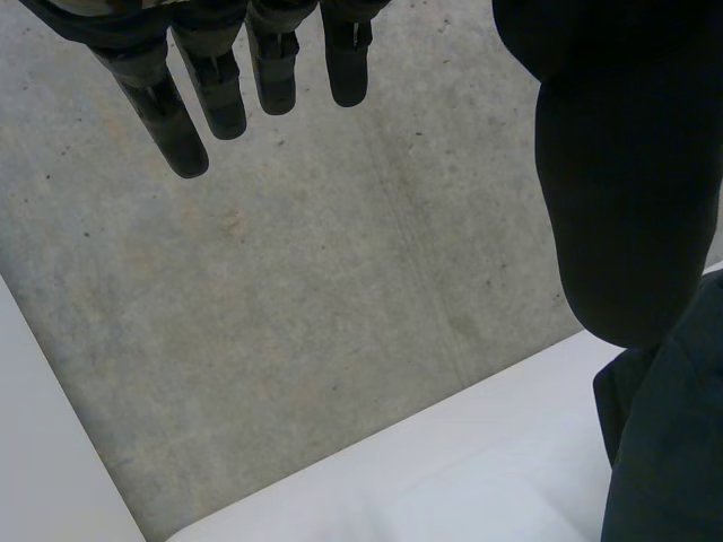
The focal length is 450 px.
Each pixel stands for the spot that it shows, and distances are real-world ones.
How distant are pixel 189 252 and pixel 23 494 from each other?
35.0 cm

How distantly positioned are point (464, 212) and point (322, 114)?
277mm

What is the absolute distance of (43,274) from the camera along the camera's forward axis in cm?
62.8

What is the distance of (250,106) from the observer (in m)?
0.659

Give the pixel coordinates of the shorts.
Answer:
(667,453)

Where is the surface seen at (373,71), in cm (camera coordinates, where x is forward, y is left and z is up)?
(68.8, -1.7, 31.7)

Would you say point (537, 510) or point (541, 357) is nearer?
point (537, 510)

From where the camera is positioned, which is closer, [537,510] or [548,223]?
[537,510]

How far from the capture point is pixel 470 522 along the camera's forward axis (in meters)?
0.523

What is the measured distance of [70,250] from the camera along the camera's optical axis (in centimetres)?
63.2

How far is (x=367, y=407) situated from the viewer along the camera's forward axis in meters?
0.732

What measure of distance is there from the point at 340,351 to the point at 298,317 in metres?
0.088

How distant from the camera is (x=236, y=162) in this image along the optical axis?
66.3 cm

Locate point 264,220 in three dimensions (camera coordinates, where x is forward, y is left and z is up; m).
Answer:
(0.678, 0.149, 0.083)

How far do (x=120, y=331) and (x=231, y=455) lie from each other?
0.257m

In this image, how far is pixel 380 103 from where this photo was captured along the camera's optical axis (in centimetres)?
69.4

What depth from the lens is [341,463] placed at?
695 millimetres
